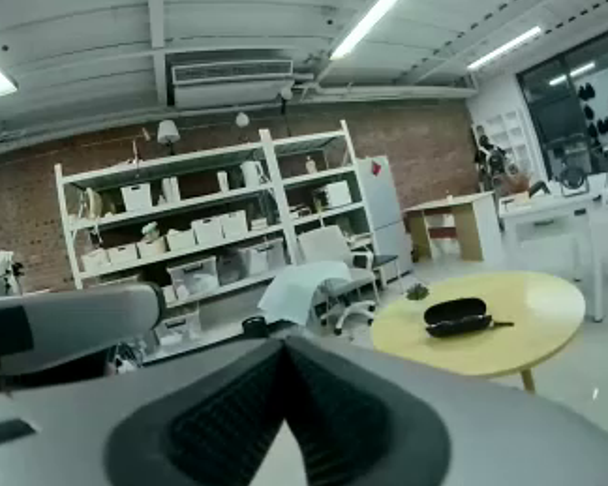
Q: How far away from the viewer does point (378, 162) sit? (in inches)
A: Around 127.7 inches
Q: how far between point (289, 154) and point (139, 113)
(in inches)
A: Around 72.1 inches
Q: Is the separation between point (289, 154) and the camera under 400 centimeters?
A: Yes
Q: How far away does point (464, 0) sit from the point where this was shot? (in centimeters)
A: Around 224.4 centimeters
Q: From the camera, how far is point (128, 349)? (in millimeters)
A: Around 2089 millimeters
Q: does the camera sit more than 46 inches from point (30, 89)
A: Yes
